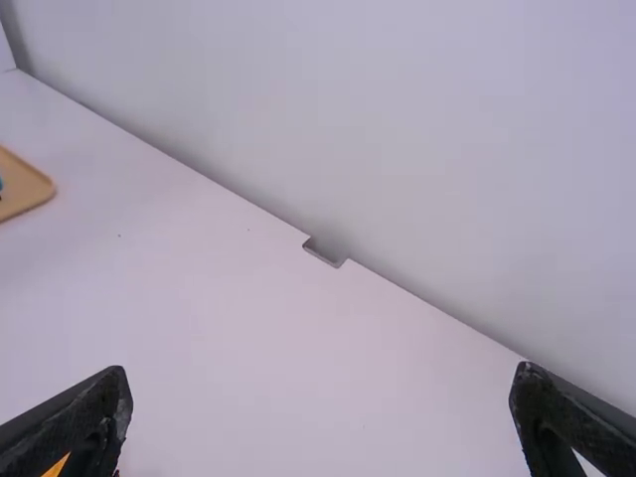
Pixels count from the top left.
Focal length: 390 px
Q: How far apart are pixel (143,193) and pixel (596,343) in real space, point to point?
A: Roughly 64.6 centimetres in a straight line.
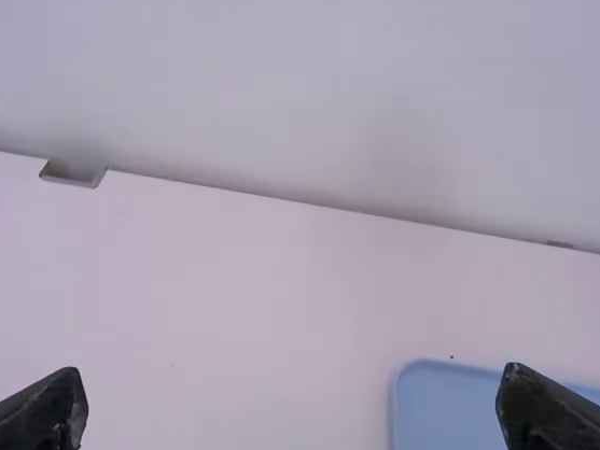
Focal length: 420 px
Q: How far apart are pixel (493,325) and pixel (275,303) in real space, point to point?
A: Roughly 21.7 centimetres in a straight line.
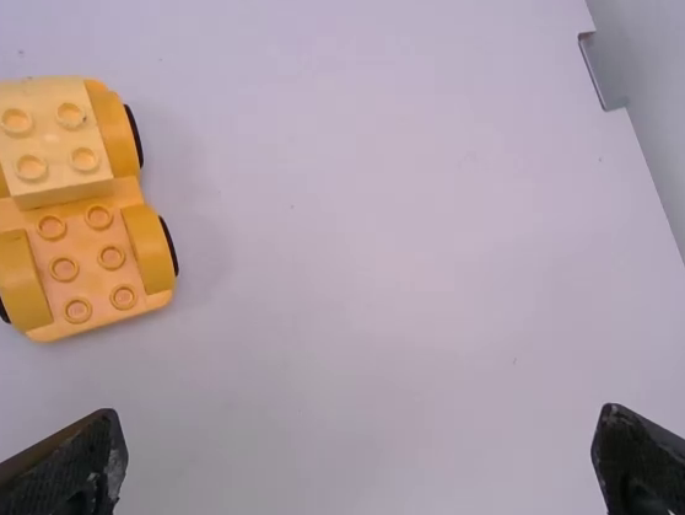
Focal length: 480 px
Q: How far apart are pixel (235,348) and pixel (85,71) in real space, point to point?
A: Roughly 13.7 centimetres in a straight line.
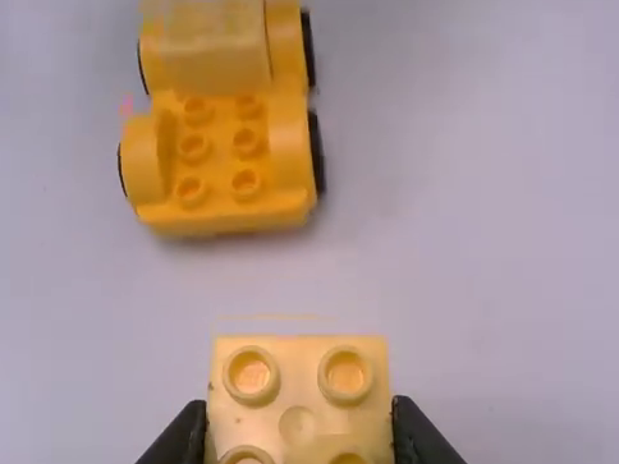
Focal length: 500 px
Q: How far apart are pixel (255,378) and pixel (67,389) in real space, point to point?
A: Roughly 8.2 centimetres in a straight line.
